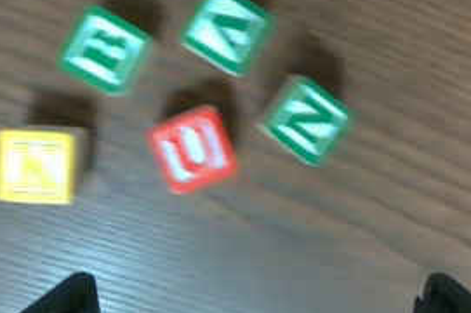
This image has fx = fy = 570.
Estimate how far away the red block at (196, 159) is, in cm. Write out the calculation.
True span ≈ 3.2 cm
Edge pixels: (180, 116), (206, 186)
Span in pixels = √((206 − 180)² + (186 − 116)²) = 75 px
Depth = focal length × true span ÷ span in pixels = 570 × 3.2 ÷ 75 = 24.3 cm
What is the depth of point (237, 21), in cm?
24.2
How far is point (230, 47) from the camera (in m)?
0.242
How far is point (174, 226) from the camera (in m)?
0.274
